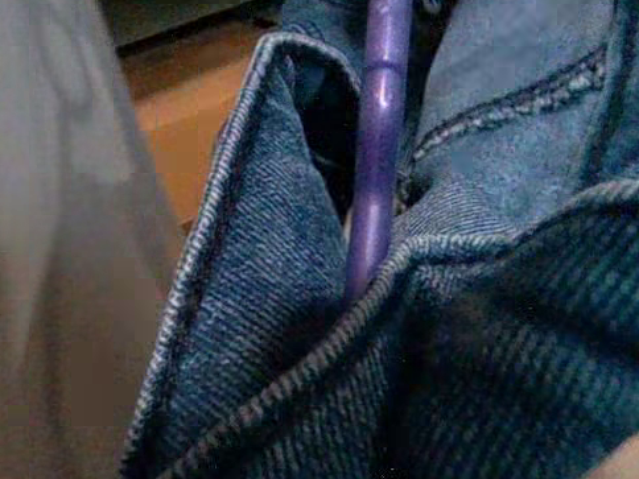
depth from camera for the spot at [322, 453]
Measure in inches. 2.4
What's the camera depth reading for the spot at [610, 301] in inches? 2.3
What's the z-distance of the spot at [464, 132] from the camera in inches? 3.4
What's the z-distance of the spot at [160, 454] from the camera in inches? 2.4
